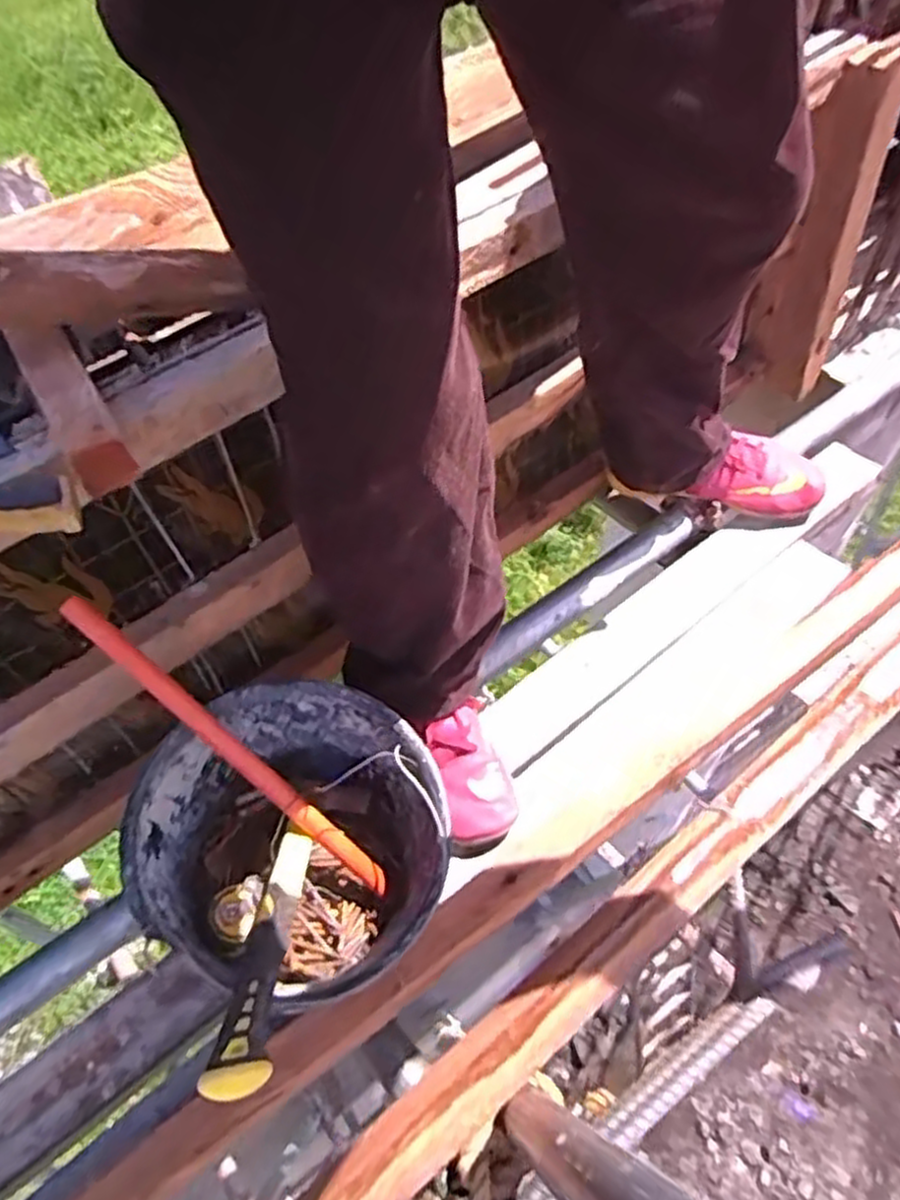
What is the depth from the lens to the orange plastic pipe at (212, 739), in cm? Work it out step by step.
Opposite edges: (64, 599), (384, 890)
Physical span across the view ≈ 37.5 cm
Span in the image = √((384 − 64)² + (890 − 599)²) = 433 px
Focal length ≈ 780 px
Distance = focal length × physical span ÷ span in the image = 780 × 37.5 ÷ 433 = 67.6 cm
